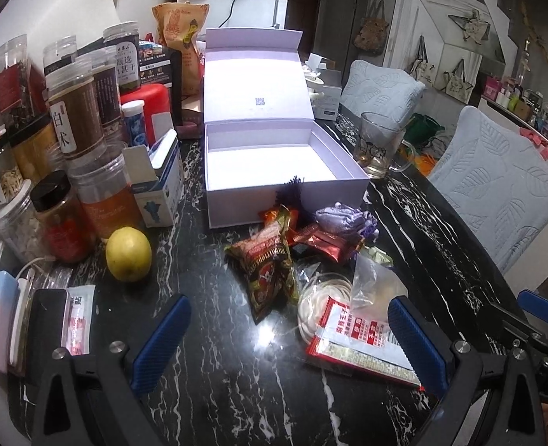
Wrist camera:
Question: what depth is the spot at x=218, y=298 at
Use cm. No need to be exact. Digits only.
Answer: 23

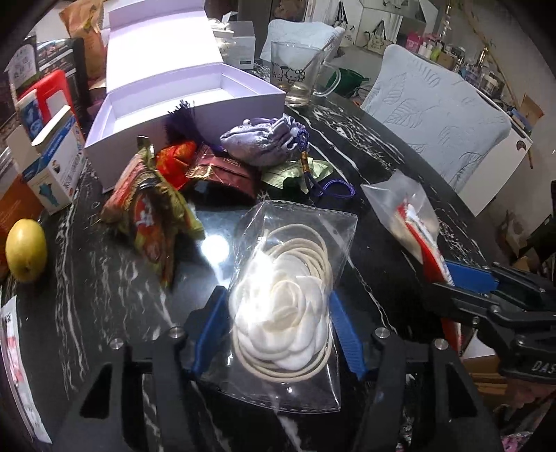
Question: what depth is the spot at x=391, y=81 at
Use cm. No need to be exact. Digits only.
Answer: 46

